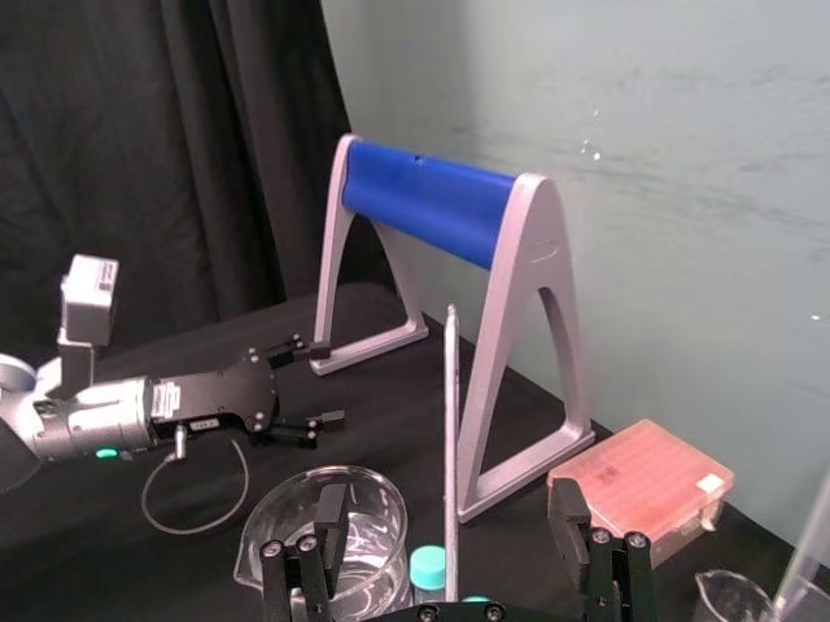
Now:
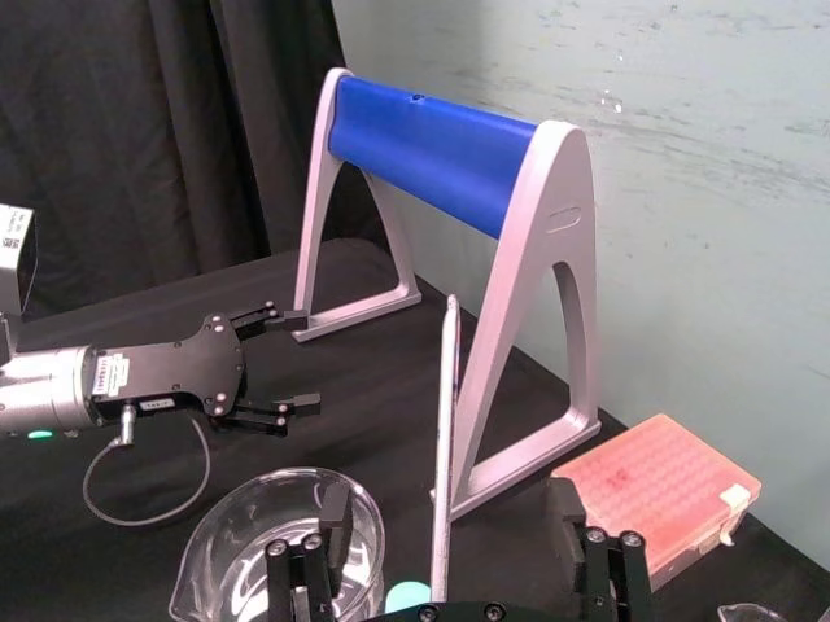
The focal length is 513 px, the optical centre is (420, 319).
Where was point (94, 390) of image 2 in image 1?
[152, 413]
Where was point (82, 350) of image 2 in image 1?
[141, 379]
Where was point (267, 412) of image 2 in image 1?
[299, 427]
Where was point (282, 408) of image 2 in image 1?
[312, 424]
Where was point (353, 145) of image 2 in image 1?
[364, 198]
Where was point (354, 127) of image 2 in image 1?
[365, 184]
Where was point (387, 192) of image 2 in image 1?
[394, 239]
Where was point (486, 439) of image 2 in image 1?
[491, 450]
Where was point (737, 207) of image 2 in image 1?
[708, 238]
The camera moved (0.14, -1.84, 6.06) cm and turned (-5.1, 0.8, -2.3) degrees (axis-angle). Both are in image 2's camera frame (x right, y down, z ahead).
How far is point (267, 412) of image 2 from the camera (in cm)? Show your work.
In image 1: (299, 427)
Lens distortion: small
Corrected for the turn = (299, 427) rotated by (5.1, -0.8, 2.3) degrees = (290, 375)
Shift in y = 375 - 412 = -37 px
Pixels from centre = 375 - 319 = 56 px
Depth = (focal length * move down - pixels from centre * move ahead) / shift = (513 * (-1.84) - 56 * 6.06) / (-37) = (-943.92 - 339.36) / (-37) = -1283.28 / (-37) = 34.7 cm
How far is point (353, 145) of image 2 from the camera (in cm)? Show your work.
In image 1: (364, 198)
Lens distortion: small
Corrected for the turn = (364, 198) rotated by (5.1, -0.8, 2.3) degrees = (361, 146)
Shift in x = 361 - 353 = 8 px, too small to triangulate
Depth by eye ≈ 45.4 cm
